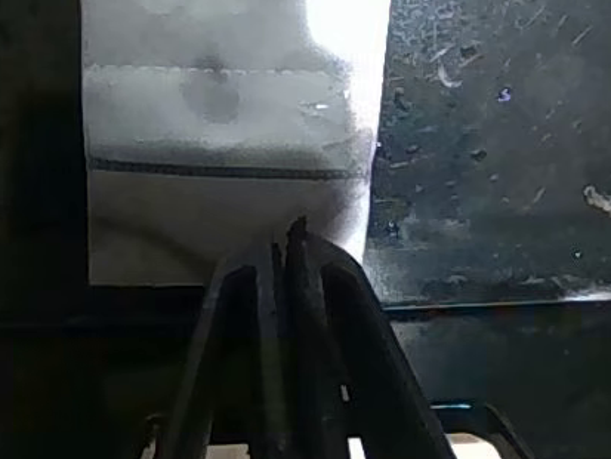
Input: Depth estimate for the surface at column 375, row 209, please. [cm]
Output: approx. 14.2 centimeters
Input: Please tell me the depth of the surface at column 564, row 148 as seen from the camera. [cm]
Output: approx. 14.2 centimeters
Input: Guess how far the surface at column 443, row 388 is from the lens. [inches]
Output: approx. 4.8 inches
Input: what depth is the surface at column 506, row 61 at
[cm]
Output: approx. 13.8 centimeters
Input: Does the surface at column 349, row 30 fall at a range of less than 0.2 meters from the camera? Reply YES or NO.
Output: YES
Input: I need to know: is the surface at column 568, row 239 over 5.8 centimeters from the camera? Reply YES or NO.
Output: YES
